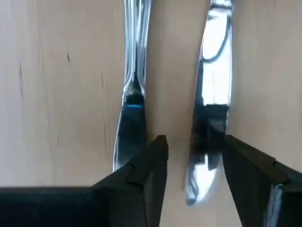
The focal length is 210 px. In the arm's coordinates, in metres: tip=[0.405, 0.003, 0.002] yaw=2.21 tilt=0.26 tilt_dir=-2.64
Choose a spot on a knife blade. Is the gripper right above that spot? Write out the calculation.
Knife blade: at (210, 126)
Going straight down, the gripper lands at: (195, 147)
Offset right in the picture ≈ 0.008 m
Offset up in the picture ≈ 0.011 m
Picture right, in the arm's axes = (cos(yaw), sin(yaw)) = (cos(2.21), sin(2.21)) = (-0.597, 0.803)
Picture up, in the arm's axes = (-sin(yaw), cos(yaw)) = (-0.803, -0.597)
Move = offset right × picture right + offset up × picture up = 0.008 × (-0.597, 0.803) + 0.011 × (-0.803, -0.597) = (-0.014, 0.000) m
New position = tip + move = (0.405, 0.003) + (-0.014, 0.000) = (0.391, 0.003) m
Length of the move = √((-0.014)² + 0.000²) = 0.014 m
Lined up (within 0.02 m)? 0.014 < 0.02, so yes
